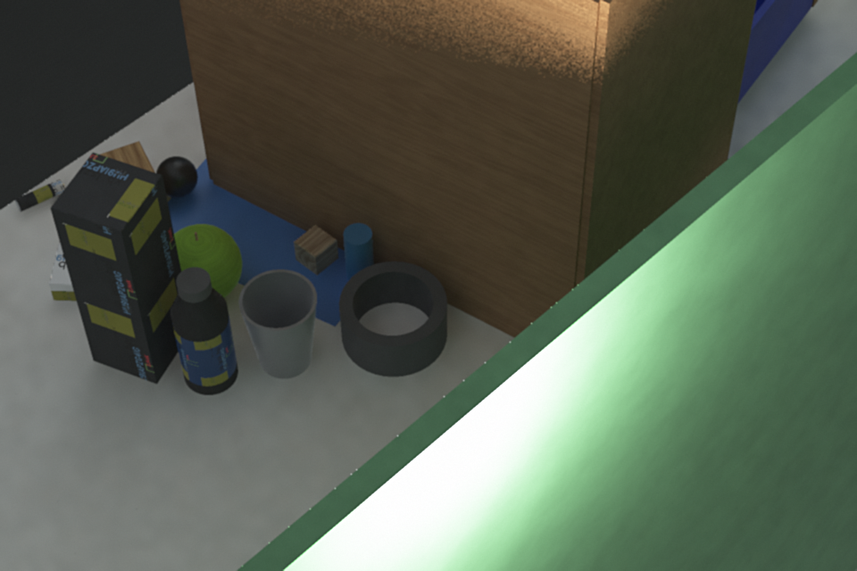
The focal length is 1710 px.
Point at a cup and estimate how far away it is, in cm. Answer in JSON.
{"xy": [278, 310], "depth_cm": 160.8}
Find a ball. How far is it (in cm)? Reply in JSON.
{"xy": [178, 176], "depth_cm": 171.8}
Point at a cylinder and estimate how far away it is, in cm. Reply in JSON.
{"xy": [358, 248], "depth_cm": 163.3}
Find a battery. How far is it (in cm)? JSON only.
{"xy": [39, 195], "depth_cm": 174.0}
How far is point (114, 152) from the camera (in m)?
1.71
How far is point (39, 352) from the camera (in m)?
1.63
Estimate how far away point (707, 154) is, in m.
1.69
